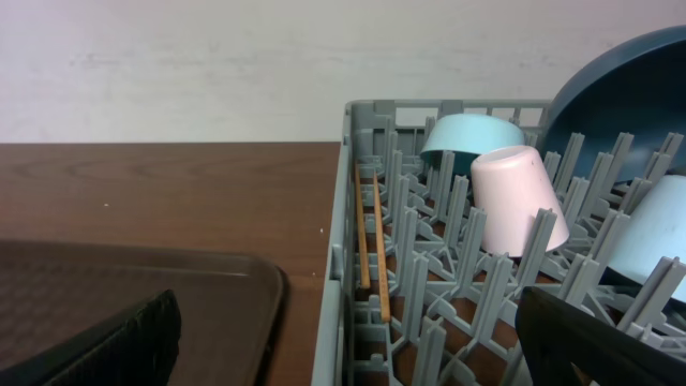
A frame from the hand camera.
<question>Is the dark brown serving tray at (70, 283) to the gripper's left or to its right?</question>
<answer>Pretty sure it's left.</answer>
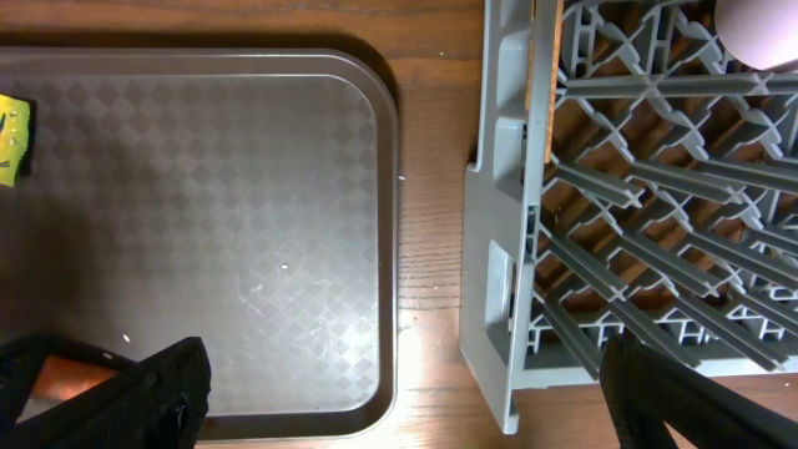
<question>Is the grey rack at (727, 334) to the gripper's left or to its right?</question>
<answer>Pretty sure it's right.</answer>
